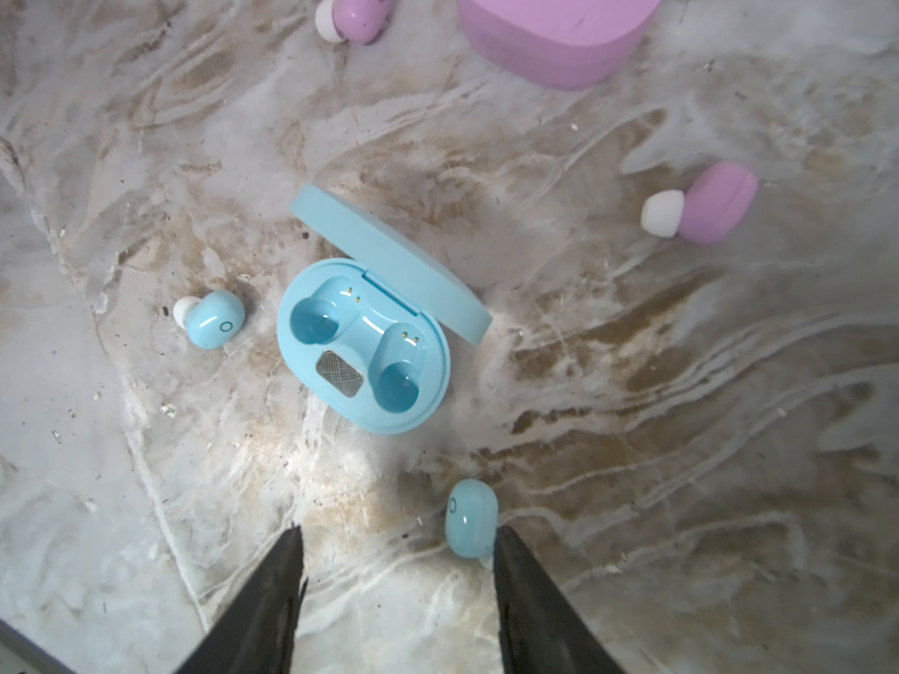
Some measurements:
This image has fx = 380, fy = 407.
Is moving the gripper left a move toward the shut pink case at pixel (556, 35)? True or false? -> false
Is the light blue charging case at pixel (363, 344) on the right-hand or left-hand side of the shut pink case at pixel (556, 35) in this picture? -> left
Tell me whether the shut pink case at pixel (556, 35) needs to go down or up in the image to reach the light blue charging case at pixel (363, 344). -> down
